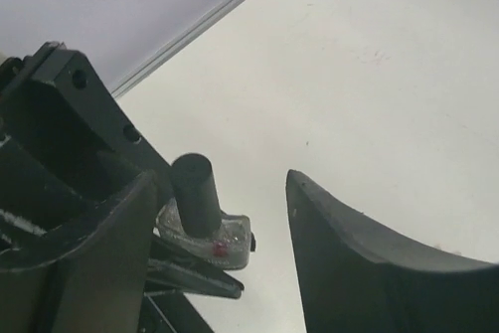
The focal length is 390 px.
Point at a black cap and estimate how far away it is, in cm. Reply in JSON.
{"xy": [190, 173], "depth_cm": 13.8}
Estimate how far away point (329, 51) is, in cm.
65.4
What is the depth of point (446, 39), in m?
0.631
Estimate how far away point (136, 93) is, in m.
0.675
